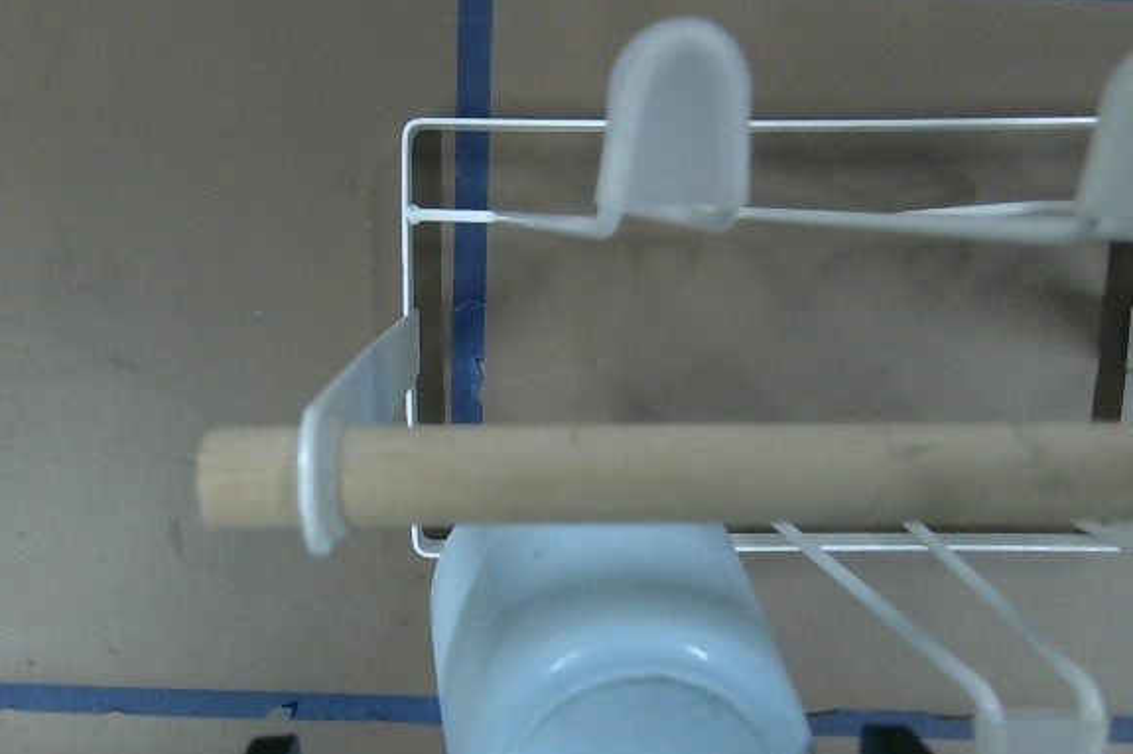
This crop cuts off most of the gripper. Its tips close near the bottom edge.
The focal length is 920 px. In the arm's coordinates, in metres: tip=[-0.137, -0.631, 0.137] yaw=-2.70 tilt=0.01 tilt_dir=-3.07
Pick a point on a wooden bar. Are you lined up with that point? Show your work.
Wooden bar: pixel (661, 473)
Going straight down, the gripper lands at: (573, 750)
Offset right in the image ≈ 0.010 m
Offset up in the image ≈ 0.055 m
Image right, in the arm's axes = (cos(yaw), sin(yaw)) = (cos(-2.70), sin(-2.70)) = (-0.904, -0.427)
Image up, in the arm's axes = (-sin(yaw), cos(yaw)) = (0.427, -0.904)
Move = offset right * image right + offset up * image up = 0.010 * (-0.904, -0.427) + 0.055 * (0.427, -0.904) = (0.014, -0.054) m
Target = tip + move = (-0.137, -0.631) + (0.014, -0.054) = (-0.123, -0.685) m
Distance to move = sqrt(0.014^2 + (-0.054)^2) = 0.056 m
Lined up (within 0.02 m)? 0.056 >= 0.02, so no
